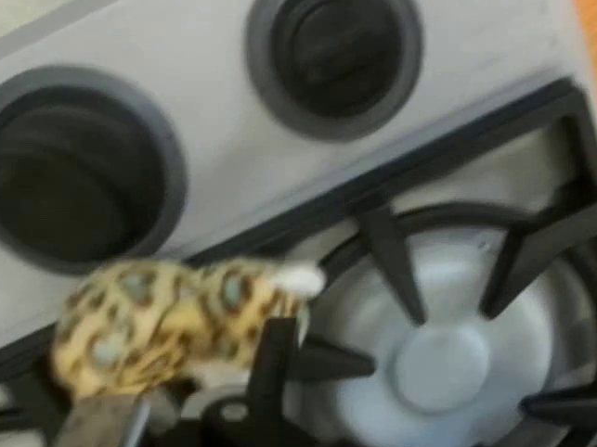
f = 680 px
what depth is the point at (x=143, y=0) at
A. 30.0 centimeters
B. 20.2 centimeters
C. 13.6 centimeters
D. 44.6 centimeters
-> B
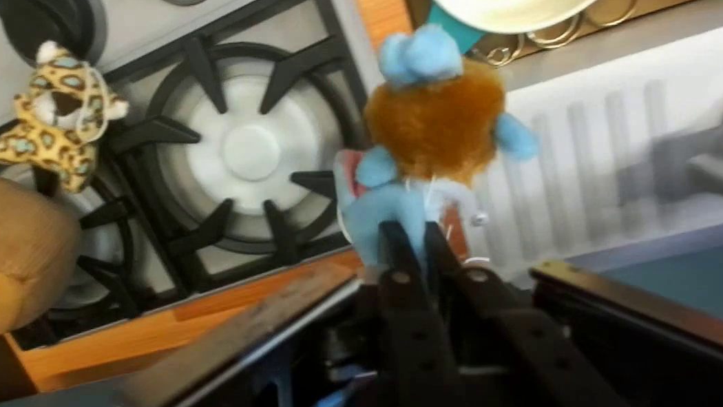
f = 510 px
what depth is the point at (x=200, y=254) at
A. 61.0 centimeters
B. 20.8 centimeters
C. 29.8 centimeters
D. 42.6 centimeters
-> C
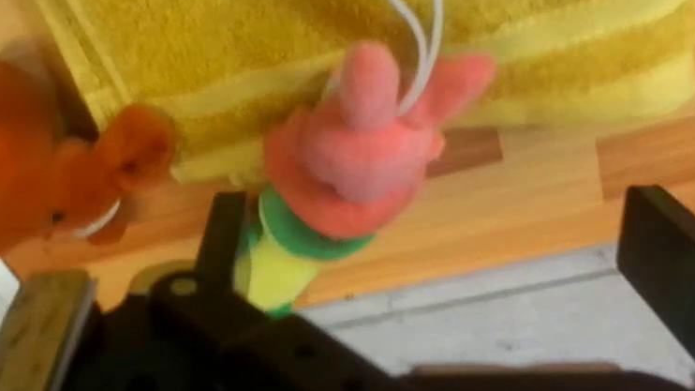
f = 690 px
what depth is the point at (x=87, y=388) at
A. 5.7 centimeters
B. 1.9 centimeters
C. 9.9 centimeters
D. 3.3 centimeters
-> C
